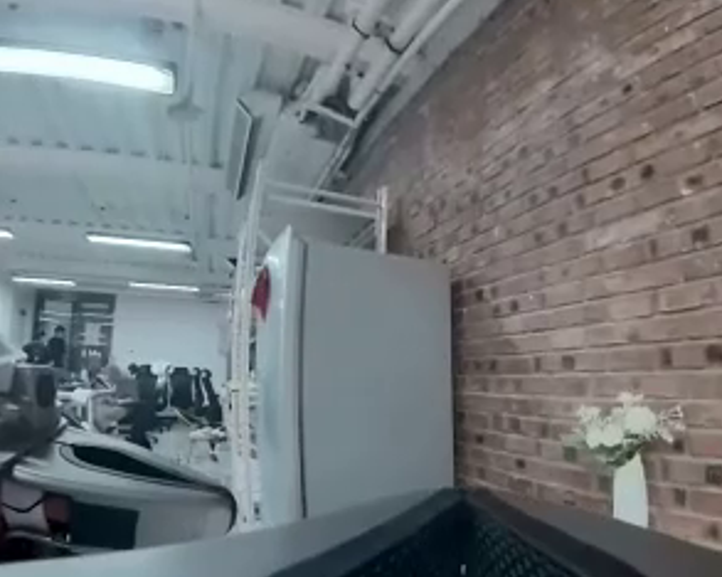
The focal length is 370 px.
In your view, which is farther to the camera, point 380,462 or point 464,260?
point 464,260

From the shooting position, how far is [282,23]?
1711 millimetres

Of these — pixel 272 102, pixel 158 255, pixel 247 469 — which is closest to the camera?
pixel 247 469

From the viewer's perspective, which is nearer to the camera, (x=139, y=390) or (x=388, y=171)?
(x=388, y=171)

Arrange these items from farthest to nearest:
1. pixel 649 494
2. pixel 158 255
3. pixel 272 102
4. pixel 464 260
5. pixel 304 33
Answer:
1. pixel 158 255
2. pixel 272 102
3. pixel 304 33
4. pixel 464 260
5. pixel 649 494

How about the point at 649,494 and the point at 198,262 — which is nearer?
the point at 649,494

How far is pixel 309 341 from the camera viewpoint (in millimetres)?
1008

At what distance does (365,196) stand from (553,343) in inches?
66.76

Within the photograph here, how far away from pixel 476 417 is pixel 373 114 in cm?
180.3

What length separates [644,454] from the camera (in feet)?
1.91

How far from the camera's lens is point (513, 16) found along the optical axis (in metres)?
1.16

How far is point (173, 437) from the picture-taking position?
459.3cm

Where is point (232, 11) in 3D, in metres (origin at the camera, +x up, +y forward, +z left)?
(1.320, 1.640, 0.683)

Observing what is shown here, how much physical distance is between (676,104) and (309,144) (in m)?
2.15

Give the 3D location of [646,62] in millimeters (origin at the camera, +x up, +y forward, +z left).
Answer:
(573, 656, -643)

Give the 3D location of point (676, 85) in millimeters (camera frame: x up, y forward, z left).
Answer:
(482, 585, -662)

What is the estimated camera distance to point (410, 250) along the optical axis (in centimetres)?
168.4

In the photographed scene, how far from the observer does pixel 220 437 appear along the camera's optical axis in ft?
13.01

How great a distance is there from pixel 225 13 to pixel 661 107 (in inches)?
75.37

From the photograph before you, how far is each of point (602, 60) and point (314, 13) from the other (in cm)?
157.0

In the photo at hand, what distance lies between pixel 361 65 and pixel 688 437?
6.297ft

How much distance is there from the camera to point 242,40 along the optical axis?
1998mm

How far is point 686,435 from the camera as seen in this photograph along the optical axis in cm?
50.5
